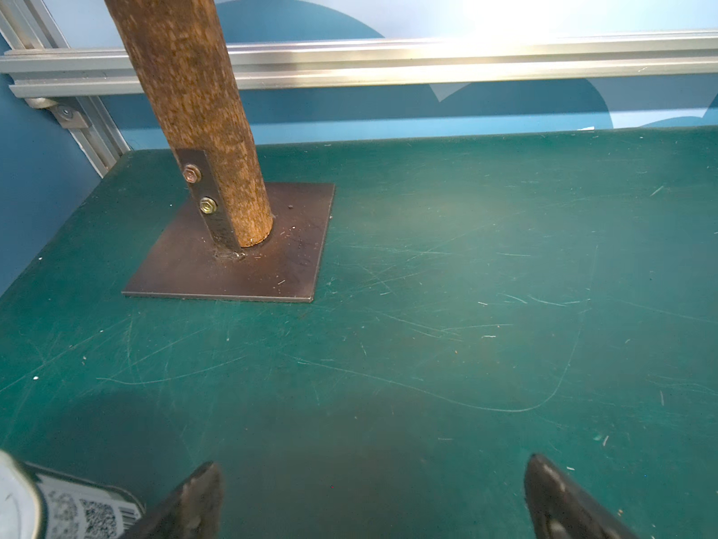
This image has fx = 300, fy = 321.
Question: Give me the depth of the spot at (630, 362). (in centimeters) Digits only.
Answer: 17.8

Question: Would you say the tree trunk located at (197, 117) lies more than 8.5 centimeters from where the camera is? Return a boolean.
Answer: true

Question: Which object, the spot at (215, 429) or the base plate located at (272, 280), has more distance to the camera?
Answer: base plate located at (272, 280)

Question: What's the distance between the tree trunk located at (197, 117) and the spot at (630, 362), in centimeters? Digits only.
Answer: 30.0

